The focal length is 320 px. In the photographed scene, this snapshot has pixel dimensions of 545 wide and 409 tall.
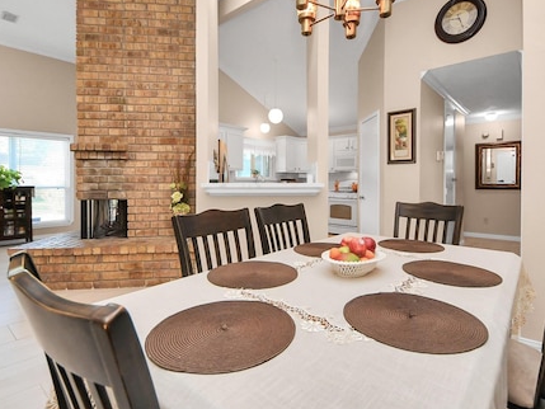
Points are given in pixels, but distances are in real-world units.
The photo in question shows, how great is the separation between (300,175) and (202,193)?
4659 millimetres

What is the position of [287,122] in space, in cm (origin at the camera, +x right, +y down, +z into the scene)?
(37, -187, 716)

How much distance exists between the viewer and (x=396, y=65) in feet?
11.3

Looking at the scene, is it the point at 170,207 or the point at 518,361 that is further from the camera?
the point at 170,207

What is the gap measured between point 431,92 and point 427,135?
21.2 inches

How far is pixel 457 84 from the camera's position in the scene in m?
3.79

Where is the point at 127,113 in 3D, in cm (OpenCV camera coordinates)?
(-147, -95, 336)

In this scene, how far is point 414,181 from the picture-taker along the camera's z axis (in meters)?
3.45

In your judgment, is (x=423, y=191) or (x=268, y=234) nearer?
(x=268, y=234)

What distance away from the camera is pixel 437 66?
3.15 m

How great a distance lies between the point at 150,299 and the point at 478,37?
11.7 ft

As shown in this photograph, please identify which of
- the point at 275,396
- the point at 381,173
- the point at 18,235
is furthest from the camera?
the point at 18,235

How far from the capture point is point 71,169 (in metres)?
5.88

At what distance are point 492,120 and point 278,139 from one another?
4.15 metres

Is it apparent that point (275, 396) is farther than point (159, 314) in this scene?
No

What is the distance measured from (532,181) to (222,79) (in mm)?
5427

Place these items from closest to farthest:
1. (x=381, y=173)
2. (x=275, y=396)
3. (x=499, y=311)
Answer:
1. (x=275, y=396)
2. (x=499, y=311)
3. (x=381, y=173)

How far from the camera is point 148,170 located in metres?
3.45

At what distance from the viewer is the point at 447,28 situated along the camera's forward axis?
308cm

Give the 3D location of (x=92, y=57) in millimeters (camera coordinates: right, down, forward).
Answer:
(-1808, -1495, 3284)

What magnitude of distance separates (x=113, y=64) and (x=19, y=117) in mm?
3117

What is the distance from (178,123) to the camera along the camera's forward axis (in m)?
3.41

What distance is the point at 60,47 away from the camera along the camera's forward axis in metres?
5.15
